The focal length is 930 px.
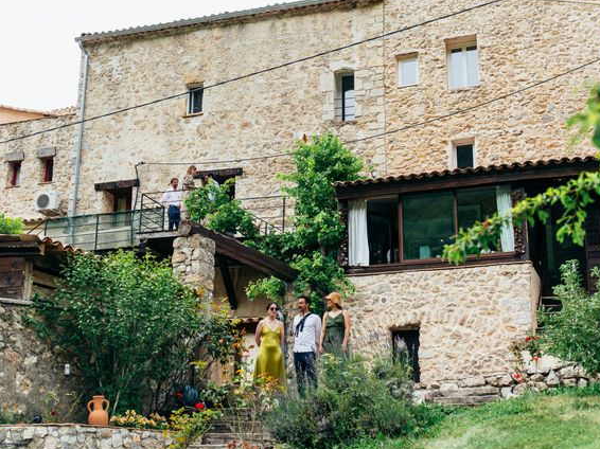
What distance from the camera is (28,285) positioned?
43.5 ft

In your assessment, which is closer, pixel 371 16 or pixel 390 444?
pixel 390 444

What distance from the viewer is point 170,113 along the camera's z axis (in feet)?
71.5

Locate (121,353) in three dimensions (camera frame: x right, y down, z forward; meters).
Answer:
(-2.34, 1.69, 12.16)

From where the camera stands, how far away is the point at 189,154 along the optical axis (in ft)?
69.8

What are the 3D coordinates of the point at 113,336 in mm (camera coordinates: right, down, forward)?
(-2412, 1450, 12047)

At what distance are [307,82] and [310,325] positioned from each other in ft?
31.1

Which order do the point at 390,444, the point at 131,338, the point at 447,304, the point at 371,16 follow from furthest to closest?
the point at 371,16 > the point at 447,304 > the point at 131,338 > the point at 390,444

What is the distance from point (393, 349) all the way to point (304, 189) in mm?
3481

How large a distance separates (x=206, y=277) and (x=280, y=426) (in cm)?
425

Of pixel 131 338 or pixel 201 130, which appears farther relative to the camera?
pixel 201 130

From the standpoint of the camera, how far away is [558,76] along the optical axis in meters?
18.7

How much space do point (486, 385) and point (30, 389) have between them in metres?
5.94

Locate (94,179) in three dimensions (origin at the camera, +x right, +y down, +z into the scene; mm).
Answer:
(-4884, -1072, 22165)

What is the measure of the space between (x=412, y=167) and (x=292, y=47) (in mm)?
4227

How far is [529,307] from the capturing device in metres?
14.4

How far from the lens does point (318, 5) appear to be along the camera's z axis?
20.9 metres

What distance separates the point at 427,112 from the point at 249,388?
1021cm

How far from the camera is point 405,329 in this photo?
1539 centimetres

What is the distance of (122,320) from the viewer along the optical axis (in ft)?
39.5

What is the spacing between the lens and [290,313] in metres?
16.7

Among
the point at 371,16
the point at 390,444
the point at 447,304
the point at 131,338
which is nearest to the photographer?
the point at 390,444
